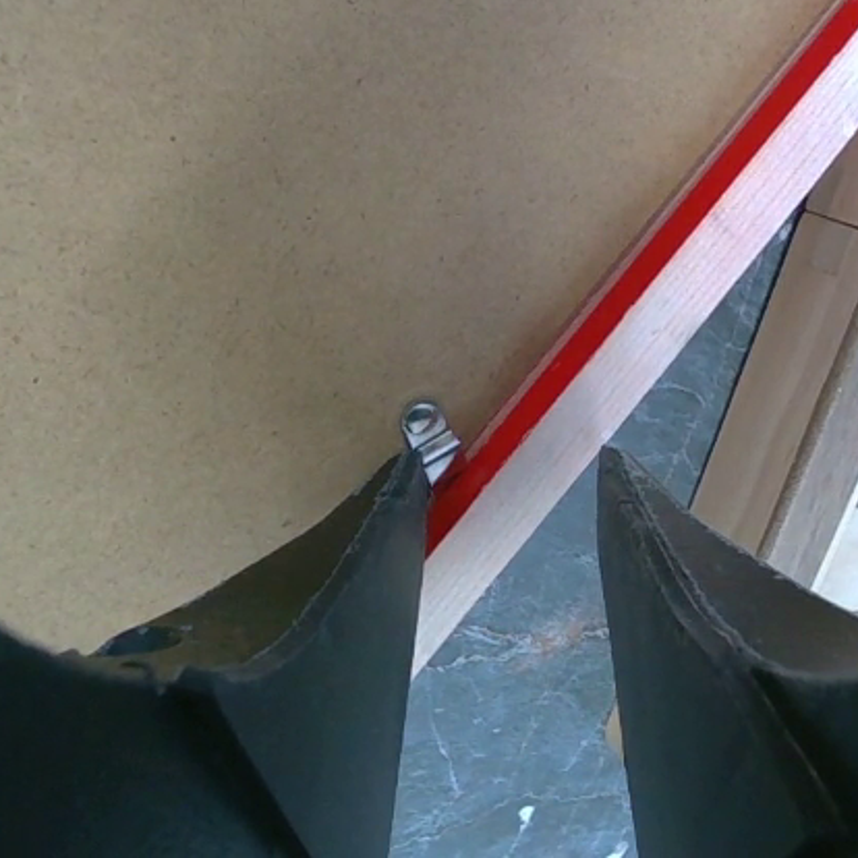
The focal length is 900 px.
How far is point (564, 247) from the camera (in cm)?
15.2
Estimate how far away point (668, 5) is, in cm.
14.3
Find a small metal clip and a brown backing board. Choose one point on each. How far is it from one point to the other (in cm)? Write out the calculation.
Small metal clip: at (425, 427), depth ≈ 15.2 cm
Brown backing board: at (162, 162), depth ≈ 11.4 cm
Offset in the image plane ≈ 4.7 cm
Depth offset = 15.2 − 11.4 = 3.8 cm
Total distance = √(offset in the image plane² + depth offset²) = √(4.7² + 3.8²) = 6.0 cm
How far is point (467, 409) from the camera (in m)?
0.155
